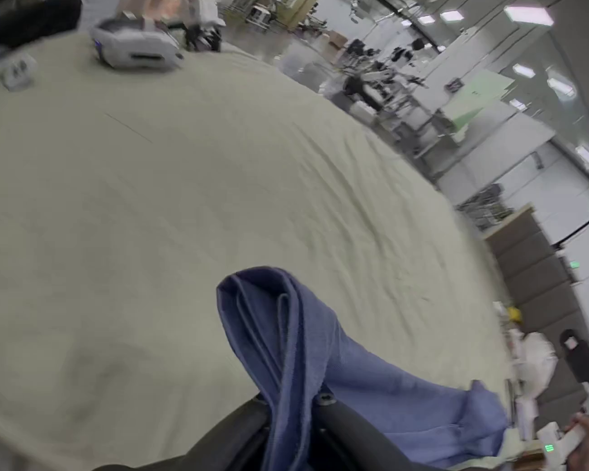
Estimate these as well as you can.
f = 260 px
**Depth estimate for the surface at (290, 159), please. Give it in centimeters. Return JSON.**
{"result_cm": 49}

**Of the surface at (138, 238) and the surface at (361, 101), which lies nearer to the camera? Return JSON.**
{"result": "surface at (138, 238)"}

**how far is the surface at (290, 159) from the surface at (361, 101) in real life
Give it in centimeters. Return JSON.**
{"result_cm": 345}

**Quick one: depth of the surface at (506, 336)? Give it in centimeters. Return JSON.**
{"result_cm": 71}

